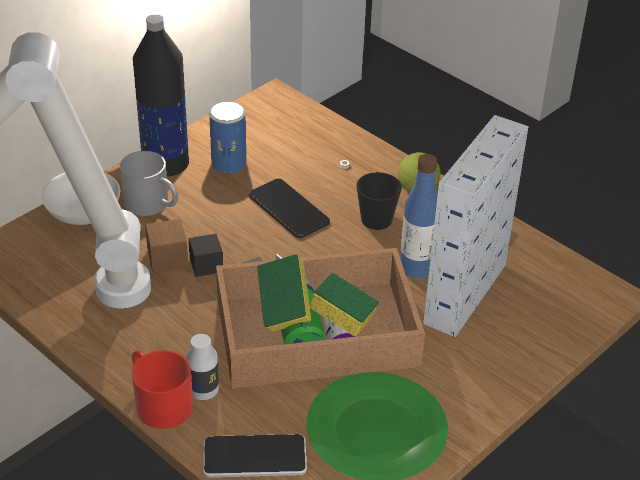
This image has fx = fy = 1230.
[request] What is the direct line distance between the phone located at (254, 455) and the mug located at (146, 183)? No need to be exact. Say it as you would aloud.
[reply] fifty-nine centimetres
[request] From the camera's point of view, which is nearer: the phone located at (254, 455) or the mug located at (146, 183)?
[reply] the phone
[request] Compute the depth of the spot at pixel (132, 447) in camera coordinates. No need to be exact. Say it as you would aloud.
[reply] two hundred sixty-six centimetres
